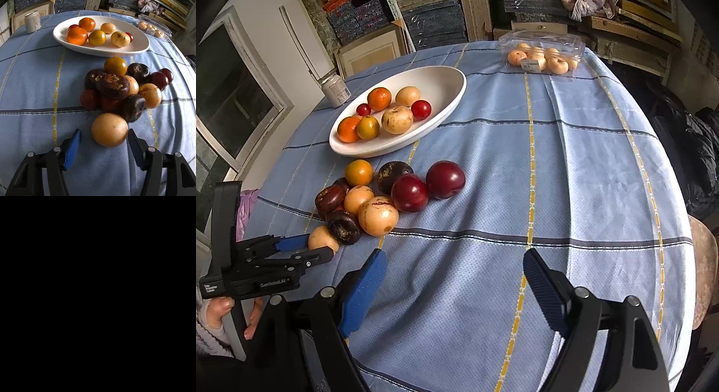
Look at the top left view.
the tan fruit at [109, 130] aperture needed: 4.3cm
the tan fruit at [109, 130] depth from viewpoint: 10.3cm
